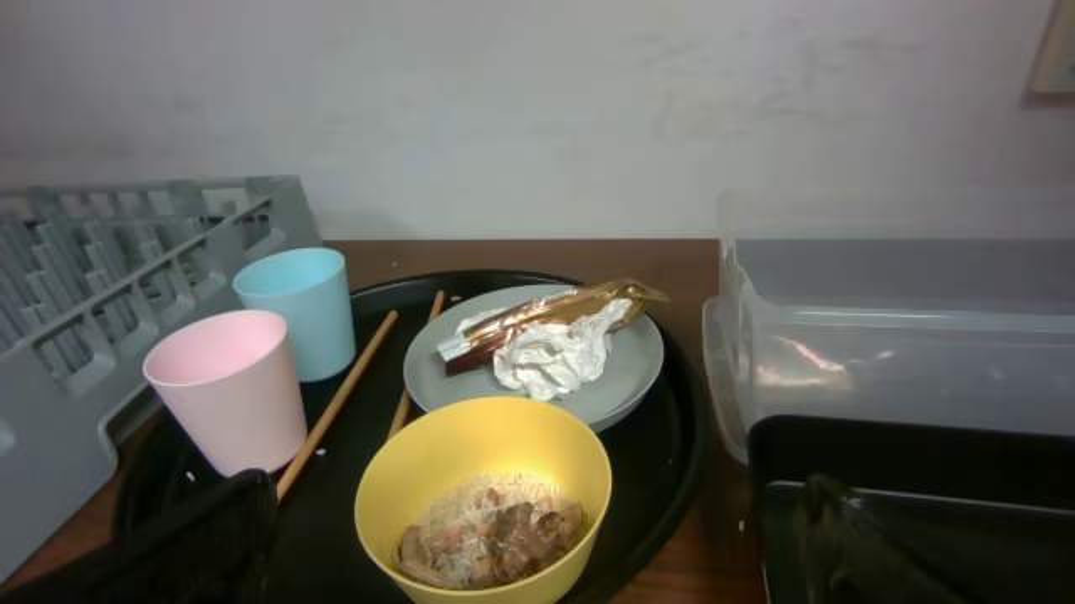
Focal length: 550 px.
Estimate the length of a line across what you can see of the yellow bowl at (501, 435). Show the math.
Actual size: about 11.9 cm
Edge pixels: (356, 500), (608, 500)
Size in pixels = 608 - 356 = 252 px
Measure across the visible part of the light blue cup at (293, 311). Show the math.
Actual size: about 10.1 cm
Edge pixels: (285, 252), (304, 380)
Size in pixels = sqrt((304 - 285)^2 + (380 - 252)^2) = 129 px
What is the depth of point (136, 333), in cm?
37.9
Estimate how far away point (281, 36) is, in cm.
58.3
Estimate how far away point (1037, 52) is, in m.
0.49
